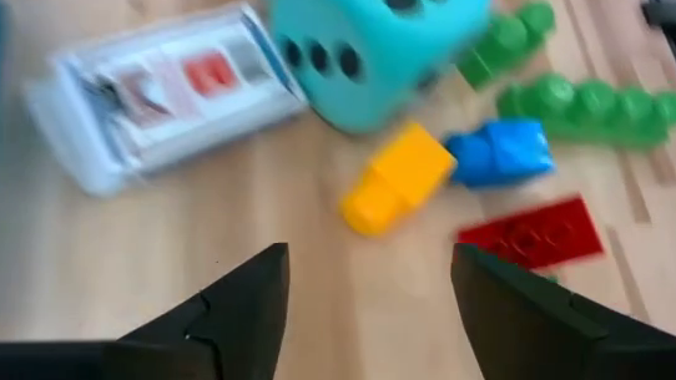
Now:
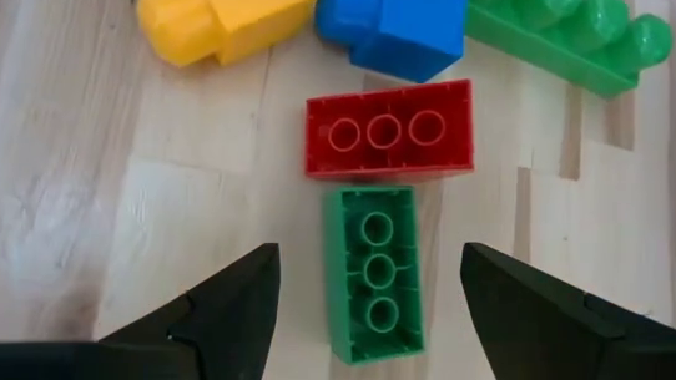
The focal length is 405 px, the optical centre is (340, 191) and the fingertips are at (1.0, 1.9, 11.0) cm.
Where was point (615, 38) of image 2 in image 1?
[644, 115]
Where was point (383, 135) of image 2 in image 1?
[525, 244]
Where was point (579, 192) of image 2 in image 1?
[654, 233]
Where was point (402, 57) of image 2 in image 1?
[510, 180]
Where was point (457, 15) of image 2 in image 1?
[540, 142]
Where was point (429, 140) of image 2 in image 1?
[562, 240]
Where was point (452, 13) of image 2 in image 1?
[536, 141]
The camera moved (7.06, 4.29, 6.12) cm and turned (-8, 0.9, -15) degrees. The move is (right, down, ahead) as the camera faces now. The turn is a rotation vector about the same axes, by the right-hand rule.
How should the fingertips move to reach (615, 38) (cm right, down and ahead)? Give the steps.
Match in image 1: (644, 115)
Lens distortion: small
Corrected for the turn = (644, 115) rotated by (8, -0.9, 15) degrees = (658, 139)
Disparity in y = 139 − 38 = 101 px
Pixels from centre = 139 − 191 = -52 px
Depth = (focal length × move down − pixels from centre × move ahead) / disparity = (405 × 4.29 − (-52) × 6.12) / 101 = (1737.45 − (-318.24)) / 101 = 2055.69 / 101 = 20.4 cm
Right of the camera ≈ 14.0 cm
Down from the camera ≈ -7.9 cm
Offset = (right, down, depth) − fingertips = (14.0, -7.9, 20.4) − (1.0, 1.9, 11.0) = (13.0, -9.8, 9.4) cm
Would the fingertips close on that exact spot? no
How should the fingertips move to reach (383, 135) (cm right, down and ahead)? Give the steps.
Match in image 1: (525, 244)
Lens distortion: small
Corrected for the turn = (525, 244) rotated by (8, -0.9, 15) degrees = (502, 232)
Disparity in x = 502 − 383 = 119 px
Pixels from centre = 502 − 340 = 162 px
Depth = (focal length × move right − pixels from centre × move ahead) / disparity = (405 × 7.06 − 162 × 6.12) / 119 = (2859.3 − 991.44) / 119 = 1867.86 / 119 = 15.7 cm
Right of the camera = (x − centre x) × depth / focal length = (383 − 340) × 15.7 / 405 = 1.7 cm
Down from the camera = (y − centre y) × depth / focal length = (135 − 191) × 15.7 / 405 = -2.2 cm
Offset = (right, down, depth) − fingertips = (1.7, -2.2, 15.7) − (1.0, 1.9, 11.0) = (0.7, -4.1, 4.7) cm
Would the fingertips close on that exact spot? no
